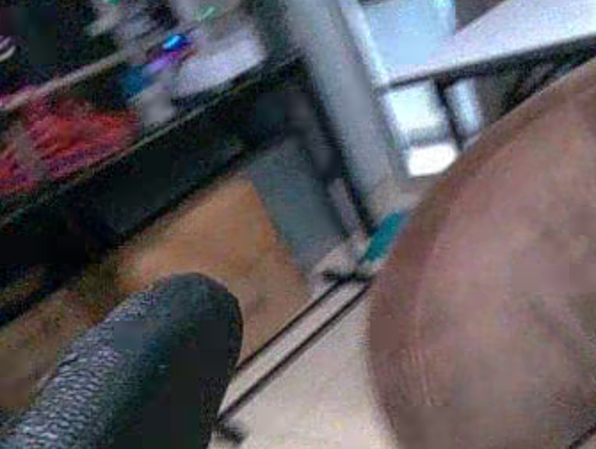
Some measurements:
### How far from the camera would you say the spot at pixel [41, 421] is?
approximately 68 mm

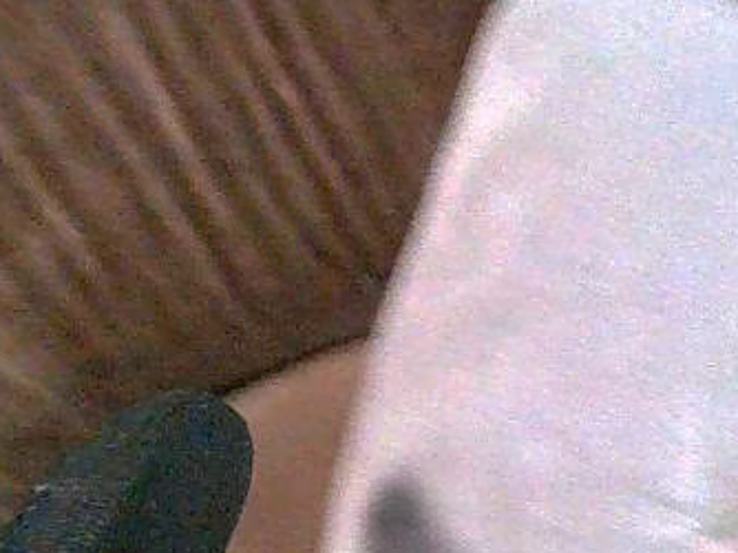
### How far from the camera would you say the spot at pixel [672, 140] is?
approximately 158 mm

